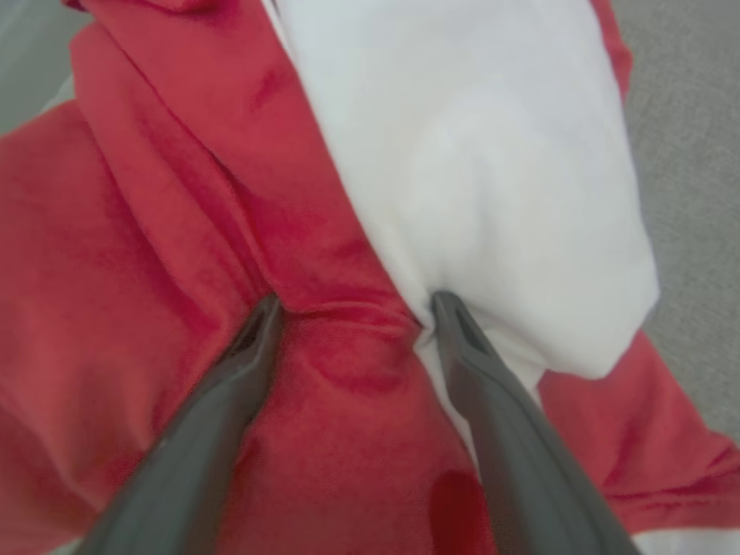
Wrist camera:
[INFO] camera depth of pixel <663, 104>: 12.5 cm
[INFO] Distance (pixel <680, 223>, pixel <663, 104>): 4.2 cm
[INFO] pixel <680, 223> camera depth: 11.5 cm
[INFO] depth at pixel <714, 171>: 12.0 cm
